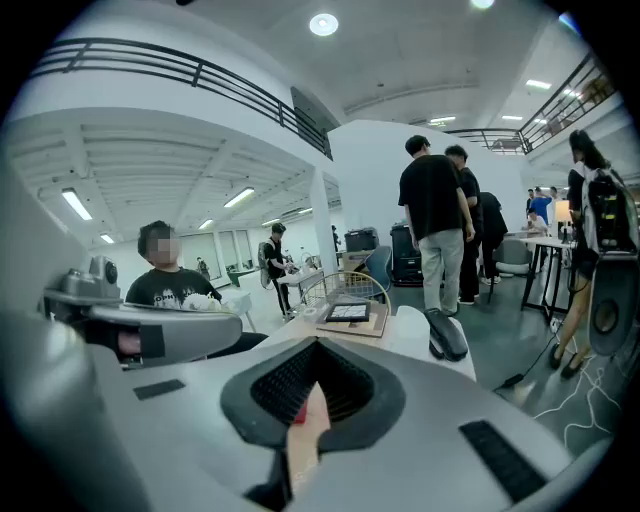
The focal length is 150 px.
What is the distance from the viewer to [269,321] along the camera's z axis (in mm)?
2467

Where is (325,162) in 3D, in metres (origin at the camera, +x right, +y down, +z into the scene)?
(0.109, -2.100, 2.891)

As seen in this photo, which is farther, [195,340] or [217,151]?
[217,151]

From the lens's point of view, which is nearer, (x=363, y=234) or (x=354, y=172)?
(x=363, y=234)

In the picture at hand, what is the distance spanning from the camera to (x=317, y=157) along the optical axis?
263.5 cm

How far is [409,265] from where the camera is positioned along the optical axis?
220.1cm

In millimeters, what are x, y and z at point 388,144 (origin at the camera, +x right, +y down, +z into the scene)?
(1372, -2344, 2448)

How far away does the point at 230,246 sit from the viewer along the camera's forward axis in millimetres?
4961

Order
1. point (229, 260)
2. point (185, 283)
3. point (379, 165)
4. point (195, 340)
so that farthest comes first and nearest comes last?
point (229, 260), point (379, 165), point (185, 283), point (195, 340)

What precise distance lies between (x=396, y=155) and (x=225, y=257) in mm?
5752

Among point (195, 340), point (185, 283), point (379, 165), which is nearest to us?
point (195, 340)

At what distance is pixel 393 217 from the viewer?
2.613 m

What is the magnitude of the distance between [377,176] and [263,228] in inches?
166.88

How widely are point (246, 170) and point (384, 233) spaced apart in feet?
9.355

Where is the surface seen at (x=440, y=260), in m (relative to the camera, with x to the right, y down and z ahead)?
(1.000, -0.001, 1.063)

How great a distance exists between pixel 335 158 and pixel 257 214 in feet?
10.720

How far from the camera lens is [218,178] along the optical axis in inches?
90.06

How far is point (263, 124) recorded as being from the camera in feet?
5.048

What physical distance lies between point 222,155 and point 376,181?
2.685 metres

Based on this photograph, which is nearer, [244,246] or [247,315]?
[247,315]

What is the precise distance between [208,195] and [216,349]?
388.5cm

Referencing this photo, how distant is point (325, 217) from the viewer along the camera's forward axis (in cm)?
264.7

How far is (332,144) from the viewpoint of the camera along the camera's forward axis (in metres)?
3.055
